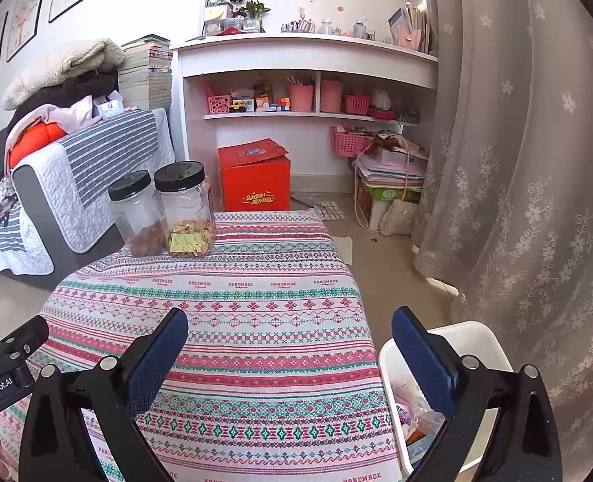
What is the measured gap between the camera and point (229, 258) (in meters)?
0.456

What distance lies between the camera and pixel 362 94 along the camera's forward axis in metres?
0.974

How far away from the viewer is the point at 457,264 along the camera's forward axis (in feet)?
2.198

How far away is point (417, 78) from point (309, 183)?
2.594ft

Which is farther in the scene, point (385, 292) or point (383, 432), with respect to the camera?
point (385, 292)

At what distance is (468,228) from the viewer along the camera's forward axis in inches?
23.91

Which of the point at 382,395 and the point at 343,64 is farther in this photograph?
the point at 343,64

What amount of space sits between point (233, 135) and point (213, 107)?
8.57 inches

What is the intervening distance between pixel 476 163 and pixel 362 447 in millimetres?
673

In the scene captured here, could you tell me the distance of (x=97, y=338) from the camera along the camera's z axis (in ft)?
0.919

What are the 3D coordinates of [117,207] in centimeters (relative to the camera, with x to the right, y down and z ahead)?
(-33.2, -6.2, 38.0)

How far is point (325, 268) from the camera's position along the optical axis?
443 millimetres

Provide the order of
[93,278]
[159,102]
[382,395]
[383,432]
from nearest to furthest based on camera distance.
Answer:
1. [383,432]
2. [382,395]
3. [93,278]
4. [159,102]

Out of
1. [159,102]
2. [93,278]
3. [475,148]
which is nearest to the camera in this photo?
[93,278]

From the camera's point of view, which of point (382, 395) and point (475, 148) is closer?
point (382, 395)

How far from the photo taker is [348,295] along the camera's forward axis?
393 millimetres

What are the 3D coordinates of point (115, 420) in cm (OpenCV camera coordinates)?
(-4.8, 4.8, 4.0)

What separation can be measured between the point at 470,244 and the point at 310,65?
732mm

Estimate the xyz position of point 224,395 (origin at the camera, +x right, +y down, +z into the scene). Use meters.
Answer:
(-0.085, 0.185, 0.250)

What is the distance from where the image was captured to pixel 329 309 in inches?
14.44

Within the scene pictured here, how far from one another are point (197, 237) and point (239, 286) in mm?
139

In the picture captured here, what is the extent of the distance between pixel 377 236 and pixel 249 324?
79.1 cm

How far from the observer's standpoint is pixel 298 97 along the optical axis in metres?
0.948
